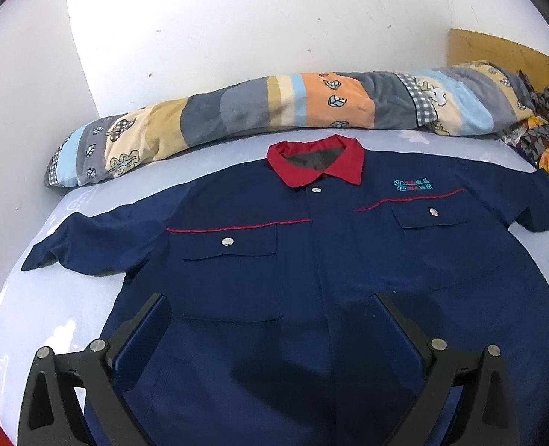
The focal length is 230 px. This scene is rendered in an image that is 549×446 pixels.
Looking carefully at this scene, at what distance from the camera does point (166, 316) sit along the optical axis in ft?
0.321

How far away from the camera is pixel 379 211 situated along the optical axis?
0.876 feet

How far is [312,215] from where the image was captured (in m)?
0.289

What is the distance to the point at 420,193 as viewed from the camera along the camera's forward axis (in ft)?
0.902

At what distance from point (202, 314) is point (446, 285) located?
0.801 feet

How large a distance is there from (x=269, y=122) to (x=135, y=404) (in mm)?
561

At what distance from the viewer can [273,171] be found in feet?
1.270

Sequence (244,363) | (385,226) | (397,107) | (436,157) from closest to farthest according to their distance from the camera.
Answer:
(244,363) → (385,226) → (436,157) → (397,107)

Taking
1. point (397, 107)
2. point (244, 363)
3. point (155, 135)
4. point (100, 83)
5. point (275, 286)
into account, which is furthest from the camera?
point (100, 83)

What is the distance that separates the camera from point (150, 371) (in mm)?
158

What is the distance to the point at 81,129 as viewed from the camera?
537mm

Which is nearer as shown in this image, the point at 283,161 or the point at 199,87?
the point at 283,161

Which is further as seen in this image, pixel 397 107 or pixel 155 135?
pixel 155 135

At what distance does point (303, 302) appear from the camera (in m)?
0.202

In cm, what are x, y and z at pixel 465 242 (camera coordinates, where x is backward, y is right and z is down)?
(-20.5, 22.6, 2.1)

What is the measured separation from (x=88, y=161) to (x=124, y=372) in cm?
71.6

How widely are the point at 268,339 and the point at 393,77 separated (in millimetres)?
629

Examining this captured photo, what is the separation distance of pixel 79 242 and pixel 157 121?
357mm

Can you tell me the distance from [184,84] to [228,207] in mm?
844

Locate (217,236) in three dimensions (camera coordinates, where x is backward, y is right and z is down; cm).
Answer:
(-28.5, -7.1, 1.6)

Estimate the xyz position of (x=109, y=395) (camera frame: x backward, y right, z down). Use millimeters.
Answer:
(-38, -46, 48)

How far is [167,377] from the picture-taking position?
0.155 metres

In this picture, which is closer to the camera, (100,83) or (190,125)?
(190,125)
